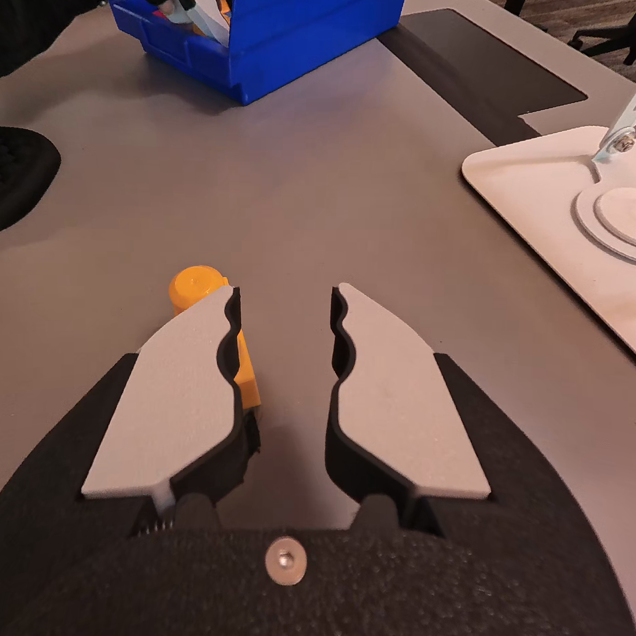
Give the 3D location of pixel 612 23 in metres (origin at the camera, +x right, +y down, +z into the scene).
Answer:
(1.735, -1.765, 2.270)

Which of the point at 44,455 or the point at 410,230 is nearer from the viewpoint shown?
the point at 44,455

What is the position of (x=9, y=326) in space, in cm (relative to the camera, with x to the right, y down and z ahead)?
(-19.7, 0.5, 20.8)

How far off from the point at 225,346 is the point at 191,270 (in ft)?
0.280

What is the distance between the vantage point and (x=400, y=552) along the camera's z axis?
5.2 cm

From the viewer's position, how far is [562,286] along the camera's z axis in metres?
0.249

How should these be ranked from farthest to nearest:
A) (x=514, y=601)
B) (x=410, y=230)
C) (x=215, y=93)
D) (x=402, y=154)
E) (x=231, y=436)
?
(x=215, y=93) > (x=402, y=154) > (x=410, y=230) > (x=231, y=436) > (x=514, y=601)

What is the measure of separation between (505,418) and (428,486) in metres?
0.026

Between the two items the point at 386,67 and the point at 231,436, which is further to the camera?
the point at 386,67

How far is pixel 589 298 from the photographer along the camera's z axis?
239 mm

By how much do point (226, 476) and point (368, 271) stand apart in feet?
0.637

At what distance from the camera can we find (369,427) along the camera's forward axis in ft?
0.247

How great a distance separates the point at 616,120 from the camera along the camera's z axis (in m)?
0.286

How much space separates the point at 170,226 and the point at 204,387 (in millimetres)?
217

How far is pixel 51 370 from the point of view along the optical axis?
19.5 cm

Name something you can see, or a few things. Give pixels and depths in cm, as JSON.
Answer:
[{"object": "table", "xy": [286, 208], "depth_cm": 27.6}]

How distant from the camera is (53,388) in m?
0.189

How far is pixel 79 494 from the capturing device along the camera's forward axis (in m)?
0.058
